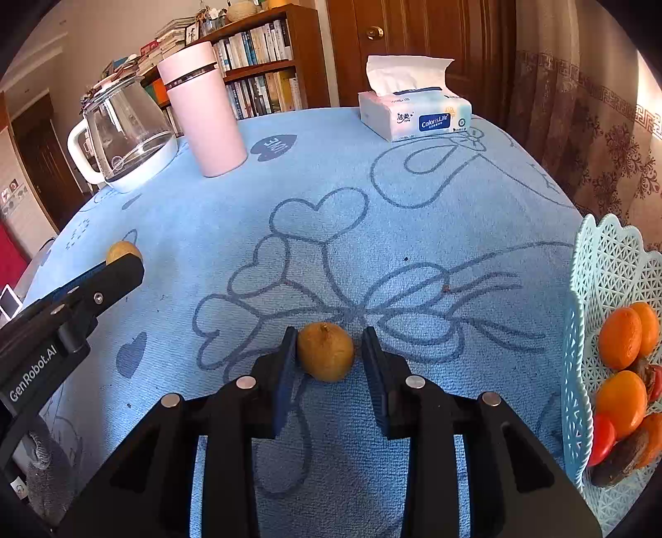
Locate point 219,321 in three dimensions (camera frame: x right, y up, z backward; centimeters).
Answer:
(-6.7, -3.1, -14.4)

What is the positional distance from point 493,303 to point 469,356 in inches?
1.52

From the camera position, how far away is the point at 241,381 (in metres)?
0.077

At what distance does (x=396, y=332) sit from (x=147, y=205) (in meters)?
0.312

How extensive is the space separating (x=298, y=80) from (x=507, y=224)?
1021mm

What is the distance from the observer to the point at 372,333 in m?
0.113

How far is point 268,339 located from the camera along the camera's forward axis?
0.438 ft

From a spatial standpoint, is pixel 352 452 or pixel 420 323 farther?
pixel 420 323

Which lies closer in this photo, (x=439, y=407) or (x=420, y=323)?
(x=439, y=407)

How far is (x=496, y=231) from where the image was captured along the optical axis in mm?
158

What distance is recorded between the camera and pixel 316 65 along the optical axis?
0.839 m

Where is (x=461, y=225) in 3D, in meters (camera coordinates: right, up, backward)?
(0.097, 0.033, -0.165)

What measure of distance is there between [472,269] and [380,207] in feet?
0.269

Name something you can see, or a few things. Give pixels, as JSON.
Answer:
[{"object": "curtain", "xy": [600, 124]}, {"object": "pale blue lattice fruit basket", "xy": [596, 265]}]

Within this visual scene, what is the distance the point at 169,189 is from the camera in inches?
10.51

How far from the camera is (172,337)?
0.459 ft

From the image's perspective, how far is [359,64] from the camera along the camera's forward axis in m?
0.852

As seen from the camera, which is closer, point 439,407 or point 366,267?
point 439,407
